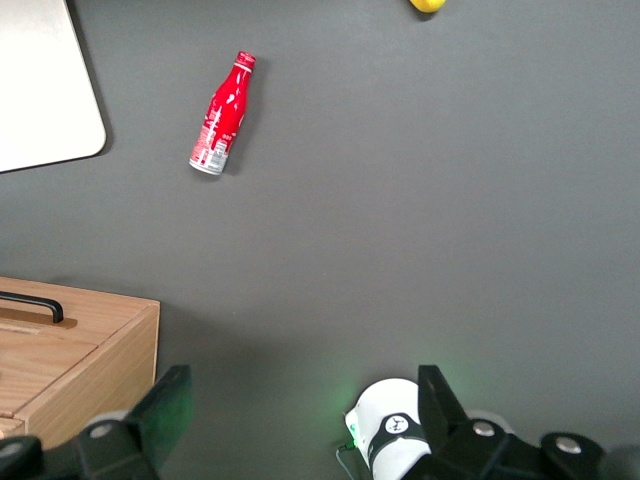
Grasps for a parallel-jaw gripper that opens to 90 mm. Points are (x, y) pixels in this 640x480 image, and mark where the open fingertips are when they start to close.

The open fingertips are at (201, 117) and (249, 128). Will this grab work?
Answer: Yes

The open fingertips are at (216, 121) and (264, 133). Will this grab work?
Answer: No

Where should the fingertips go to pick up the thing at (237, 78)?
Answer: [[206, 105], [248, 124]]

